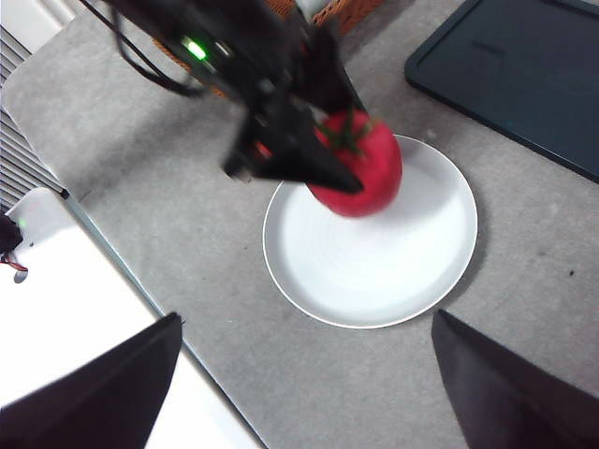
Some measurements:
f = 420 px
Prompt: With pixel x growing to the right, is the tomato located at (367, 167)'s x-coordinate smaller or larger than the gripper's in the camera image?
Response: larger

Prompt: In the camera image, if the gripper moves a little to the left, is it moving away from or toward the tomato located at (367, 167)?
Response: away from

